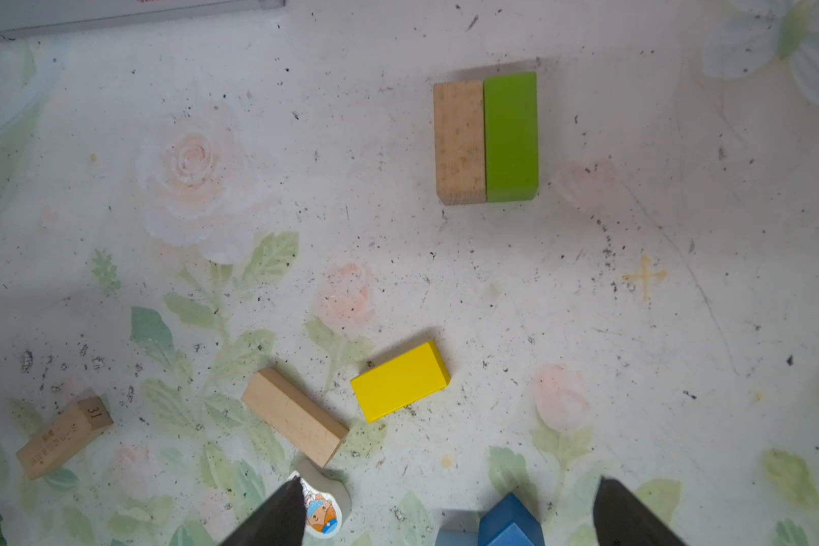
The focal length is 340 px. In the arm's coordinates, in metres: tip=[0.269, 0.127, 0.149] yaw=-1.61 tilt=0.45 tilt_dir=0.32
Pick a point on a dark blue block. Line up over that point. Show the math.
Dark blue block: pixel (509, 537)
Going straight down, the gripper lands at: (480, 372)
Offset right in the picture ≈ 0.019 m
Offset up in the picture ≈ -0.085 m
Picture right, in the arm's axes = (cos(yaw), sin(yaw)) = (cos(-1.61), sin(-1.61)) = (-0.039, -0.999)
Picture up, in the arm's axes = (-sin(yaw), cos(yaw)) = (0.999, -0.039)
Move = offset right · picture right + offset up · picture up = 0.019 · (-0.039, -0.999) + (-0.085) · (0.999, -0.039) = (-0.086, -0.016) m
New position = tip + move = (0.269, 0.127) + (-0.086, -0.016) = (0.183, 0.111) m
Distance to move = √((-0.086)² + (-0.016)²) = 0.087 m
Lined up before moving (within 0.02 m)? 0.087 ≥ 0.02, so no
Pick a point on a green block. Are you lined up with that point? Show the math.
Green block: pixel (509, 91)
Going straight down, the gripper lands at: (480, 372)
Offset right in the picture ≈ 0.017 m
Offset up in the picture ≈ 0.158 m
Picture right, in the arm's axes = (cos(yaw), sin(yaw)) = (cos(-1.61), sin(-1.61)) = (-0.039, -0.999)
Picture up, in the arm's axes = (-sin(yaw), cos(yaw)) = (0.999, -0.039)
Move = offset right · picture right + offset up · picture up = 0.017 · (-0.039, -0.999) + 0.158 · (0.999, -0.039) = (0.157, -0.023) m
New position = tip + move = (0.269, 0.127) + (0.157, -0.023) = (0.426, 0.104) m
Distance to move = √(0.157² + (-0.023)²) = 0.159 m
Lined up (within 0.02 m)? 0.159 ≥ 0.02, so no
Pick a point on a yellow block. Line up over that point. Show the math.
Yellow block: pixel (414, 376)
Going straight down, the gripper lands at: (480, 372)
Offset right in the picture ≈ -0.042 m
Offset up in the picture ≈ -0.001 m
Picture right, in the arm's axes = (cos(yaw), sin(yaw)) = (cos(-1.61), sin(-1.61)) = (-0.039, -0.999)
Picture up, in the arm's axes = (-sin(yaw), cos(yaw)) = (0.999, -0.039)
Move = offset right · picture right + offset up · picture up = -0.042 · (-0.039, -0.999) + (-0.001) · (0.999, -0.039) = (0.001, 0.042) m
New position = tip + move = (0.269, 0.127) + (0.001, 0.042) = (0.270, 0.169) m
Distance to move = √(0.001² + 0.042²) = 0.042 m
Lined up before moving (within 0.02 m)? 0.042 ≥ 0.02, so no
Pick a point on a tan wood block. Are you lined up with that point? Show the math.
Tan wood block: pixel (458, 98)
Going straight down, the gripper lands at: (480, 372)
Offset right in the picture ≈ -0.012 m
Offset up in the picture ≈ 0.156 m
Picture right, in the arm's axes = (cos(yaw), sin(yaw)) = (cos(-1.61), sin(-1.61)) = (-0.039, -0.999)
Picture up, in the arm's axes = (-sin(yaw), cos(yaw)) = (0.999, -0.039)
Move = offset right · picture right + offset up · picture up = -0.012 · (-0.039, -0.999) + 0.156 · (0.999, -0.039) = (0.156, 0.006) m
New position = tip + move = (0.269, 0.127) + (0.156, 0.006) = (0.425, 0.133) m
Distance to move = √(0.156² + 0.006²) = 0.156 m
Lined up (within 0.02 m)? 0.156 ≥ 0.02, so no
